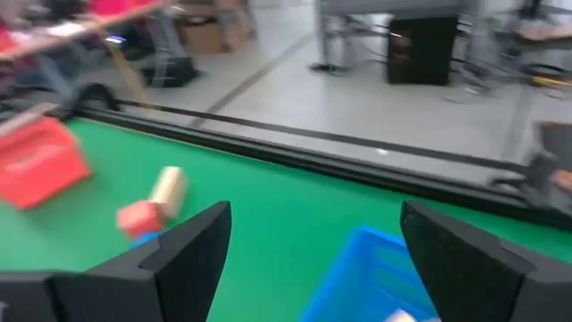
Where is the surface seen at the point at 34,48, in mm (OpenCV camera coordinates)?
(-1508, -677, 1700)

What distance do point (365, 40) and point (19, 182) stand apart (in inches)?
125.26

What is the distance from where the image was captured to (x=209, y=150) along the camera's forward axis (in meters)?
0.423

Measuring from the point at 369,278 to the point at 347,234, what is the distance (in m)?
0.054

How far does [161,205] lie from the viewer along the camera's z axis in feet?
1.023

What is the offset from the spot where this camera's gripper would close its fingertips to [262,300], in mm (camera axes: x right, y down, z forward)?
(-30, 95, 126)

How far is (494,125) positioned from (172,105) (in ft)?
7.767

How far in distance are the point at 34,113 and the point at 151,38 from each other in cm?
317.3

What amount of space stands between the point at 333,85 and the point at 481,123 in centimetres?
108.9

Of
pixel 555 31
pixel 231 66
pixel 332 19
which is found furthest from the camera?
pixel 231 66

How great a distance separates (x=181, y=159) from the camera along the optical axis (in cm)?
41.6

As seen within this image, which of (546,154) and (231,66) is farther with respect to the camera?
(231,66)

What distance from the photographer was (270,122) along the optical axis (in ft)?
6.712

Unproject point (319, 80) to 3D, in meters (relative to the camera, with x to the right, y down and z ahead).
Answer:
(0.284, -0.706, 2.476)

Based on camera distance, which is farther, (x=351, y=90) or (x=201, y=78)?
(x=201, y=78)

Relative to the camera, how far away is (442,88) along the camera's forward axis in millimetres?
2058

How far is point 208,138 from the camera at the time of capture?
0.420 metres

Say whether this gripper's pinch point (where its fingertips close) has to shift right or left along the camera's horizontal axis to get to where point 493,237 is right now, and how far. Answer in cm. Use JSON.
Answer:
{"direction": "right", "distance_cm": 4.3}

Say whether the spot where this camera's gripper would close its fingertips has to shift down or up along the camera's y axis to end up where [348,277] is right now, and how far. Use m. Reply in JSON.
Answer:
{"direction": "down", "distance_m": 0.060}

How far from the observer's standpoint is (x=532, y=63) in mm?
2070

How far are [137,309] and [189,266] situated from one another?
0.020m

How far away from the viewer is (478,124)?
1687 mm

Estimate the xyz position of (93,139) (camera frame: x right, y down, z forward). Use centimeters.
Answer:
(-34.3, -3.9, 50.5)

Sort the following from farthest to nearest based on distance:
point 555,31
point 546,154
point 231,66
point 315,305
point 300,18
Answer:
point 300,18
point 231,66
point 555,31
point 546,154
point 315,305

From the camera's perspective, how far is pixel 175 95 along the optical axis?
105.03 inches

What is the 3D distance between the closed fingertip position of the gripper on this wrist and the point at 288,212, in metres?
0.198
